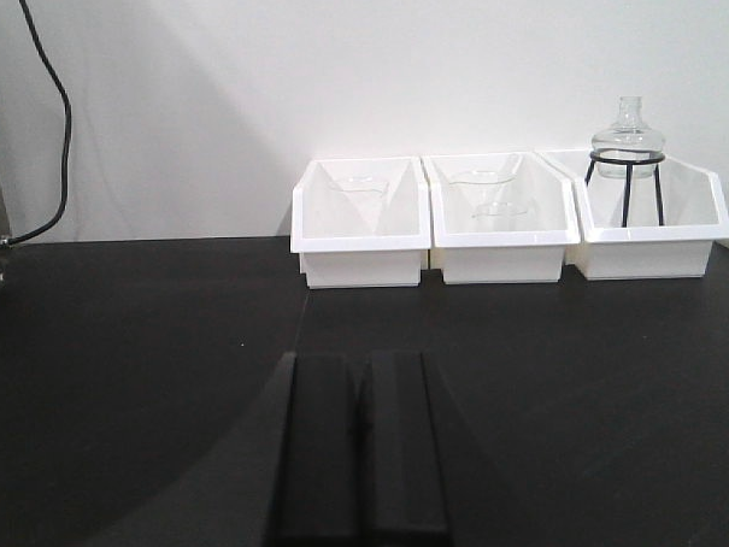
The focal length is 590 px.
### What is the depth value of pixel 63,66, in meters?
Estimated at 0.788 m.

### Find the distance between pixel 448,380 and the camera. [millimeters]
I'd estimate 487 mm.

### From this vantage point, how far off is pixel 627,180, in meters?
Around 0.668 m.

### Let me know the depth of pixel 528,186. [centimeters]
Pixel 528,186 sits about 75.1 cm away.

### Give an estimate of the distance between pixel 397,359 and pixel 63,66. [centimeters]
About 84.5 cm apart.

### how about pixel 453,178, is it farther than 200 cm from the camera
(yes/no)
no

